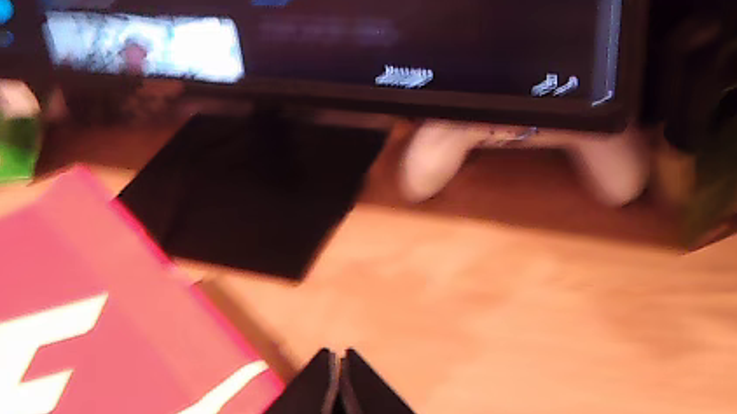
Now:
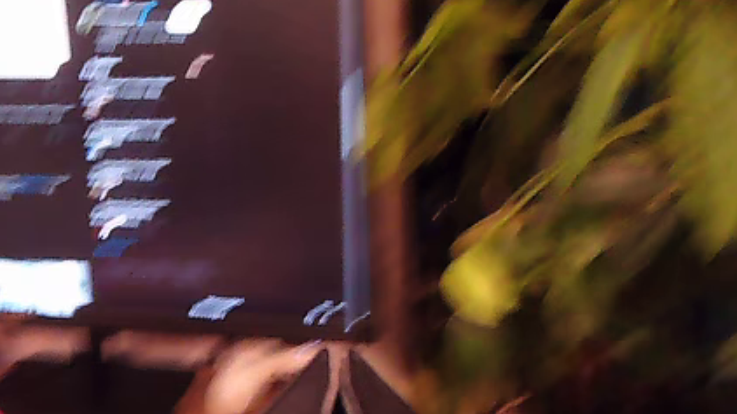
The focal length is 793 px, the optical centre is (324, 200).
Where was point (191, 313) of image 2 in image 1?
[380, 80]
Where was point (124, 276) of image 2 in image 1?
[293, 34]
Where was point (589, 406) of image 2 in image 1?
out of view
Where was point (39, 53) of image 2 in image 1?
out of view
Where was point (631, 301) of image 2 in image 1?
out of view
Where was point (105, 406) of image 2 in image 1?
[287, 176]
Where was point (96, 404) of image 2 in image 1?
[277, 173]
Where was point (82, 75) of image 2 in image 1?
out of view
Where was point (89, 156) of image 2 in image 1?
out of view
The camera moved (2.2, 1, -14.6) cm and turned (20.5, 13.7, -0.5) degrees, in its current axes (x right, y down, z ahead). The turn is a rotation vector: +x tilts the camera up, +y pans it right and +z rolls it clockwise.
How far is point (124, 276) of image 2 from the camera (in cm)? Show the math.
Match in image 1: (293, 34)
Lens distortion: small
With the camera's turn undone = (293, 34) rotated by (-20.5, -13.7, 0.5) degrees = (97, 320)
Shift in y = 320 - 276 = 44 px
Pixels from centre = 320 - 200 = 120 px
Depth = (focal length × move down - pixels from centre × move ahead) / shift = (793 × 1 - 120 × (-14.6)) / 44 = (793 - (-1752)) / 44 = 2545 / 44 = 57.8 cm
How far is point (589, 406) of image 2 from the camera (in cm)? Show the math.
Match in image 1: out of view, so can't triangulate
Depth by eye ≈ 57.4 cm
